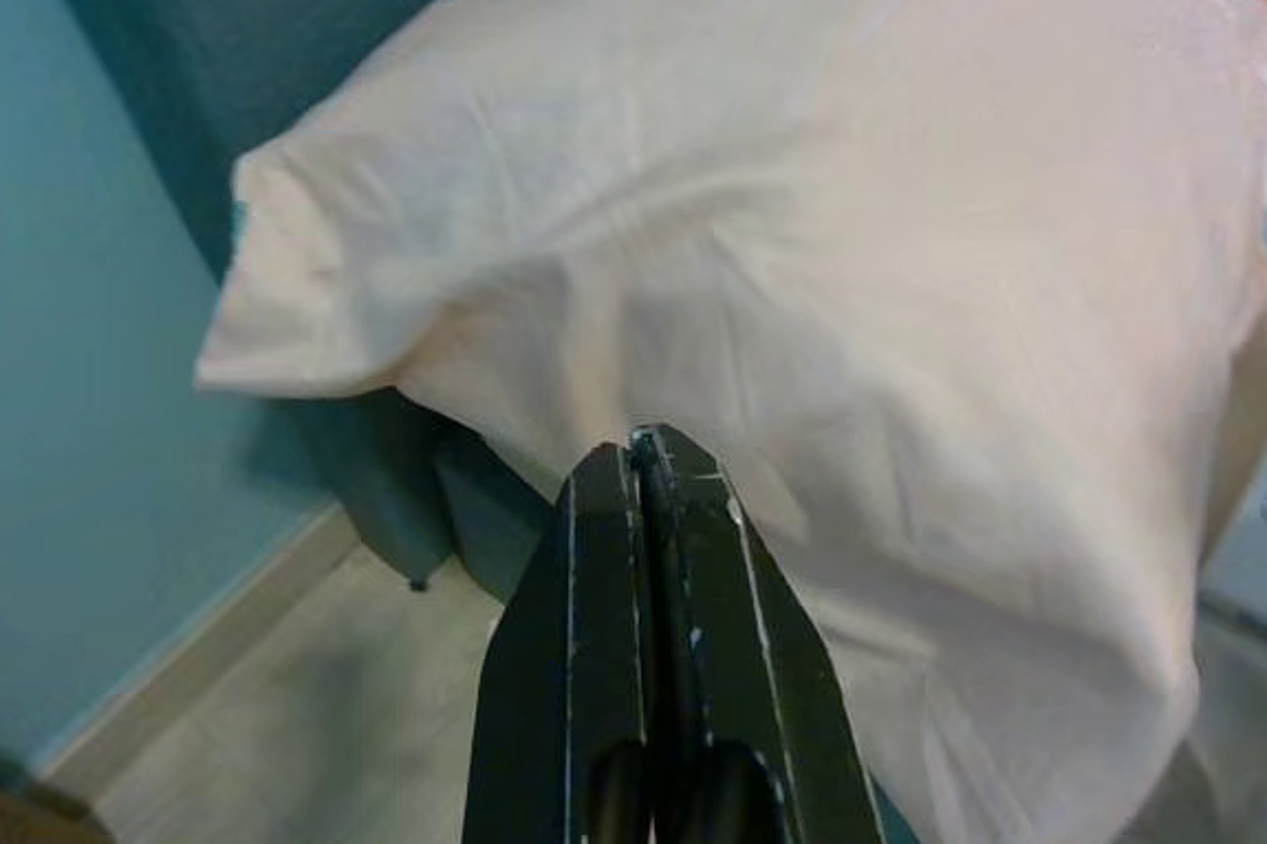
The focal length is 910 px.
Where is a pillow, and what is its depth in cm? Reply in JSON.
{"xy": [845, 166], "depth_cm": 28.5}
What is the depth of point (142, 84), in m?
0.422
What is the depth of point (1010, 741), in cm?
26.9
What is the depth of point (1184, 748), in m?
0.304
